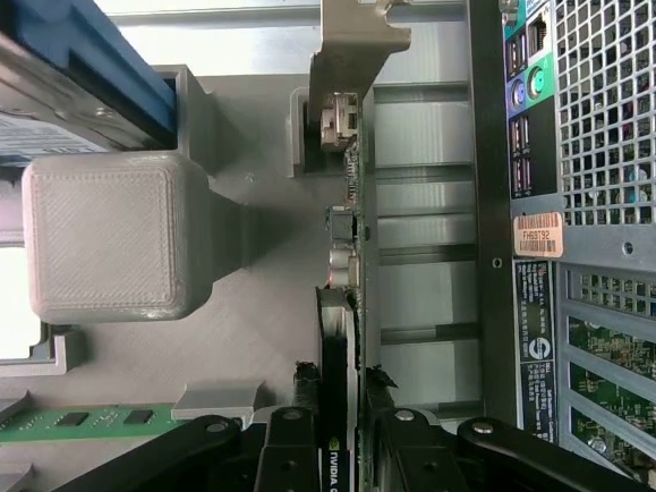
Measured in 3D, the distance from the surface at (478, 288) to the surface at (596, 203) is 75 millimeters.
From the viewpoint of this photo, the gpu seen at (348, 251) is 148 millimeters away.
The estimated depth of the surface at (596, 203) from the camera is 148 millimeters.
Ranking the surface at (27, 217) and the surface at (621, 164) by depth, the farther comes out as the surface at (621, 164).
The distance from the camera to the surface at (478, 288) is 213 millimeters.
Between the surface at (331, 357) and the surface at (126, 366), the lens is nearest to the surface at (331, 357).
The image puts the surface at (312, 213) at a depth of 215 millimeters.
